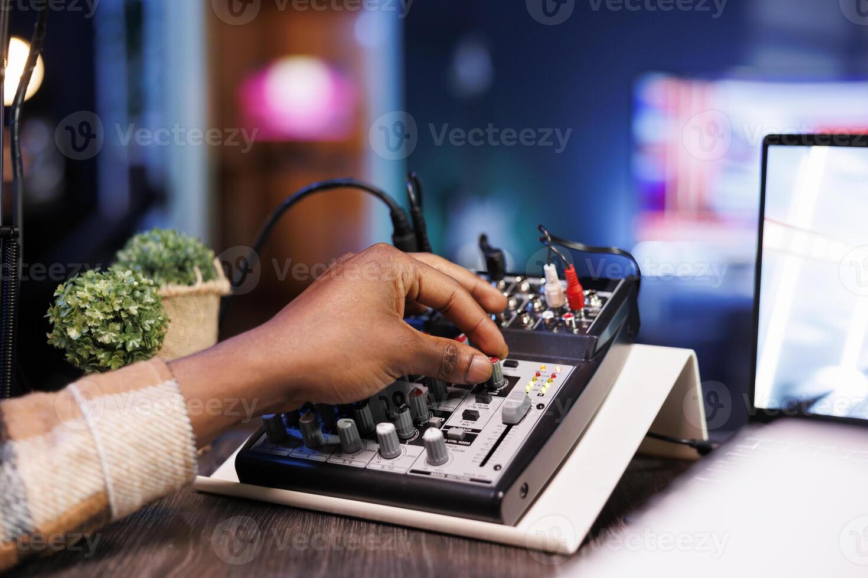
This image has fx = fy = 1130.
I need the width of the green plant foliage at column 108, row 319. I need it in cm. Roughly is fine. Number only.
7
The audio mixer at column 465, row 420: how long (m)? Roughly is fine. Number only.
0.25
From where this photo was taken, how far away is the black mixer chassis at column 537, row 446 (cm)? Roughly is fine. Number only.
65
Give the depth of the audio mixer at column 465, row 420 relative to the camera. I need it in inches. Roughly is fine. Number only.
27
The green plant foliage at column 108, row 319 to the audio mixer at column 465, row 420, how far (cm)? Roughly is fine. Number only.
24
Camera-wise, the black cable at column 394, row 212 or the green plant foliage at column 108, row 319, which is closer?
green plant foliage
